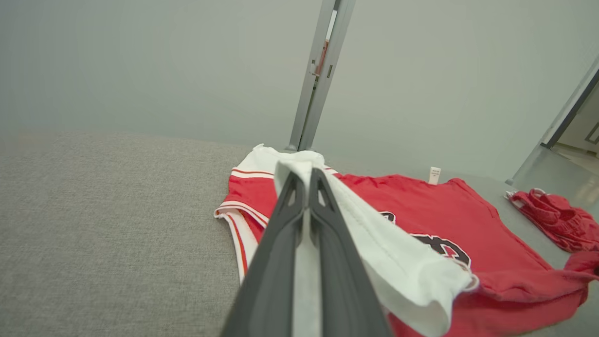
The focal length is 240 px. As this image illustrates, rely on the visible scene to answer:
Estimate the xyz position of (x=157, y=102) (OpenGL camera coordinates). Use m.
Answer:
(-0.377, 0.176, -0.615)

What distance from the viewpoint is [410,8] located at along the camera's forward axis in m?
0.60

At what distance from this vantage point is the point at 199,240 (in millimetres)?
221

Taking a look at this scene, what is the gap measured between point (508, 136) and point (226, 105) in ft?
3.44

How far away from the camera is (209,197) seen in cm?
27.2

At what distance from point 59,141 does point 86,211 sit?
0.17m

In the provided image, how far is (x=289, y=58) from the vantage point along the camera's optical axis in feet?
2.02

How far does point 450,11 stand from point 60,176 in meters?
0.89

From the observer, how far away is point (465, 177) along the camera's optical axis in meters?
0.55

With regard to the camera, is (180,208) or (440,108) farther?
(440,108)

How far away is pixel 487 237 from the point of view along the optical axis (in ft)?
1.10

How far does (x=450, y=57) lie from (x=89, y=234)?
2.943 ft

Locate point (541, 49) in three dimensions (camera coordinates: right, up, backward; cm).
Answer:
(79.7, 38.9, -72.1)

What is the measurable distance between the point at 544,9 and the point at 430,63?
0.39 metres

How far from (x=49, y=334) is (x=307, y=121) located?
0.66 m

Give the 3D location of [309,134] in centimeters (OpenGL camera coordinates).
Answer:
(3.2, 10.9, -74.9)

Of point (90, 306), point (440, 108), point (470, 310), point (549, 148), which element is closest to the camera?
point (90, 306)

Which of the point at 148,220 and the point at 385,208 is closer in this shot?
the point at 148,220

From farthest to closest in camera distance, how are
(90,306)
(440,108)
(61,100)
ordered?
(440,108), (61,100), (90,306)

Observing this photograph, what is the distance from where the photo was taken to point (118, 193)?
248 millimetres

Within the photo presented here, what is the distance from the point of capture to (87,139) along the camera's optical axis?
32.8 centimetres

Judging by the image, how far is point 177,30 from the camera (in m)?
0.54

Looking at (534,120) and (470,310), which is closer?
(470,310)
